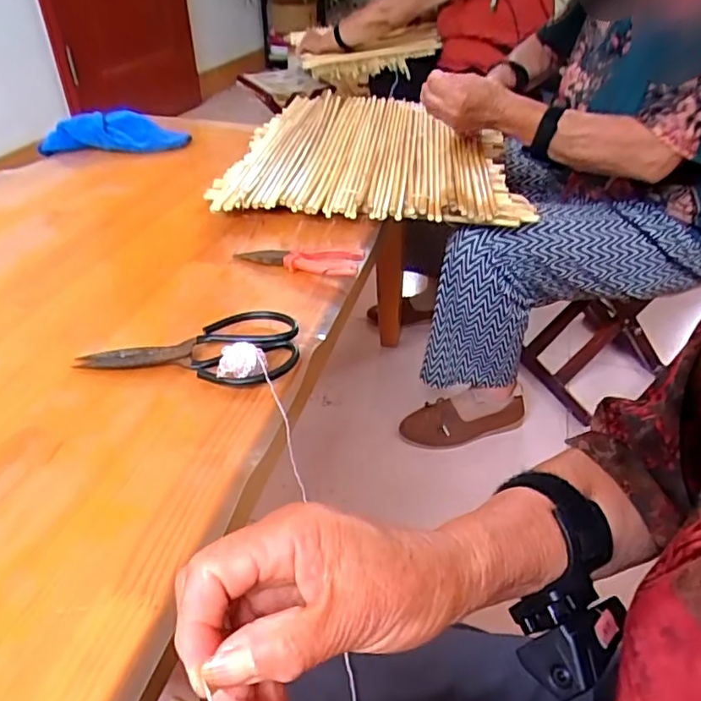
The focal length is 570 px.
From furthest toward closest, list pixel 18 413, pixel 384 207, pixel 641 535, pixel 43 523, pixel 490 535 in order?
pixel 384 207
pixel 18 413
pixel 43 523
pixel 641 535
pixel 490 535

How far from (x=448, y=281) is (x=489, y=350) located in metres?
0.14

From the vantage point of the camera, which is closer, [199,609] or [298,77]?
[199,609]

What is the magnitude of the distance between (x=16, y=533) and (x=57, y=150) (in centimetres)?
74.4

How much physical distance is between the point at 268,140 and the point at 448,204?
0.35 meters

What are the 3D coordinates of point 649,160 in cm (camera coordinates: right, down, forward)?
(36.7, -23.3, 70.3)

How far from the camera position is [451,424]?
3.248ft

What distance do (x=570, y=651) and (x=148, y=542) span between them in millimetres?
262

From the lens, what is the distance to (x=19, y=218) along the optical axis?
2.443ft

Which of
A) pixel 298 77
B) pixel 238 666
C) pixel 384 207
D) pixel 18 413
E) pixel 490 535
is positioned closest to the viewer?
pixel 238 666

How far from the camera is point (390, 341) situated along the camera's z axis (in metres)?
1.24

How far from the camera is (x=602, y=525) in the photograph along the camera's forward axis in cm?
29.5

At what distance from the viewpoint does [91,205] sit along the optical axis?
2.529ft

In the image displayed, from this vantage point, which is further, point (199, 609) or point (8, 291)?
point (8, 291)

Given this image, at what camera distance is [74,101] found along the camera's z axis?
6.850ft

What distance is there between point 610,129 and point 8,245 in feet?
2.45

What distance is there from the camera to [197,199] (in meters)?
0.78

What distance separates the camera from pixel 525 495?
0.982ft

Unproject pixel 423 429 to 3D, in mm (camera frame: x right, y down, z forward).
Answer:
(129, 141, 1012)

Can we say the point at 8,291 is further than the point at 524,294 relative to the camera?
No

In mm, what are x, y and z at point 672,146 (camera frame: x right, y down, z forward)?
(386, -244, 686)

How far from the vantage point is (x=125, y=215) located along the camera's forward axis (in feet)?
2.42

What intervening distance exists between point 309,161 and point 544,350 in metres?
0.63
